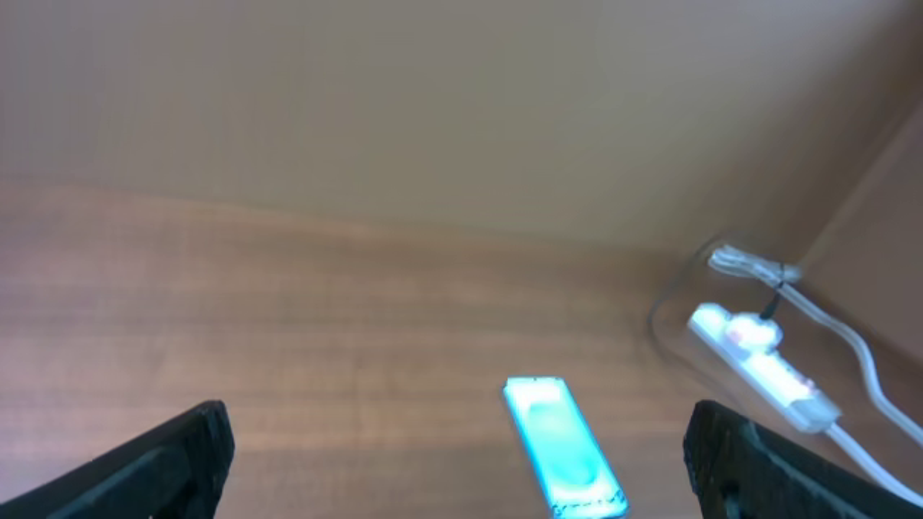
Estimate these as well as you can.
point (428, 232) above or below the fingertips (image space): above
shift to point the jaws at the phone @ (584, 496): 10.0 cm to the right; 26.7 cm down
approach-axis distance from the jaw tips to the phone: 18.5 cm
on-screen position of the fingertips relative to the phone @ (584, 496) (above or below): above
